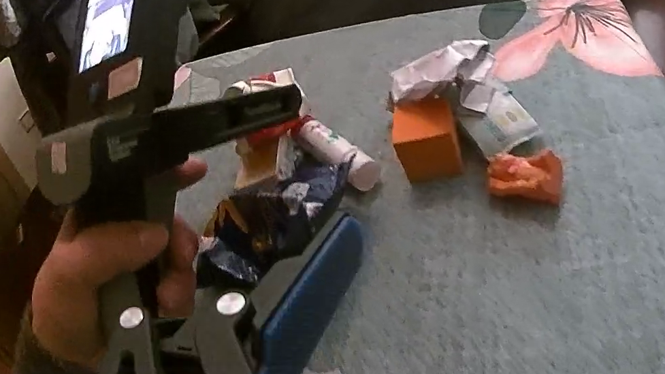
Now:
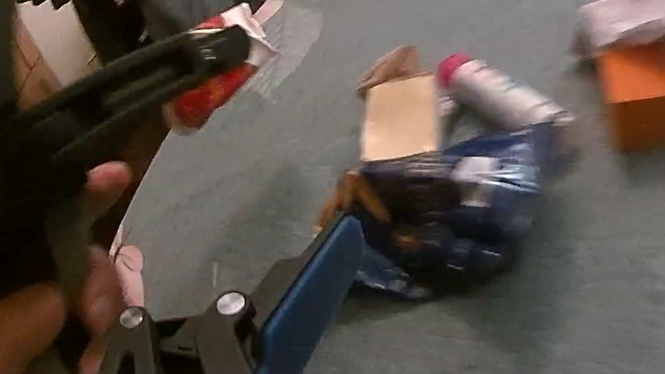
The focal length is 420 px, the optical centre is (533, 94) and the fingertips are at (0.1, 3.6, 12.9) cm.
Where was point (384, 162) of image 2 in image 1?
[244, 188]
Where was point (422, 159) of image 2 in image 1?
[266, 184]
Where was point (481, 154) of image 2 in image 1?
[300, 181]
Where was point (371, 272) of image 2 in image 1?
[236, 269]
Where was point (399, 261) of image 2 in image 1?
[255, 260]
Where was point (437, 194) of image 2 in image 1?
[275, 209]
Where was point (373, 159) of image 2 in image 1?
[238, 187]
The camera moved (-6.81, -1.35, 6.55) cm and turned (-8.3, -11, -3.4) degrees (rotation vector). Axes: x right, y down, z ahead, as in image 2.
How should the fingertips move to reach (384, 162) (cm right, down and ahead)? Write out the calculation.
In image 1: (244, 188)
Lens distortion: too large to triangulate
Depth by eye ≈ 17.3 cm
Right of the camera ≈ -6.5 cm
Down from the camera ≈ 2.9 cm
Offset = (right, down, depth) - fingertips = (-6.5, 2.9, 17.3) - (0.1, 3.6, 12.9) = (-6.6, -0.7, 4.4) cm
Would the fingertips close on that exact spot? no
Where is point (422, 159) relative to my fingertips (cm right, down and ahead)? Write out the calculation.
In image 1: (266, 184)
Lens distortion: too large to triangulate
Depth by eye ≈ 16.8 cm
Right of the camera ≈ -4.6 cm
Down from the camera ≈ 2.7 cm
Offset = (right, down, depth) - fingertips = (-4.6, 2.7, 16.8) - (0.1, 3.6, 12.9) = (-4.7, -0.9, 3.9) cm
Would the fingertips close on that exact spot? no
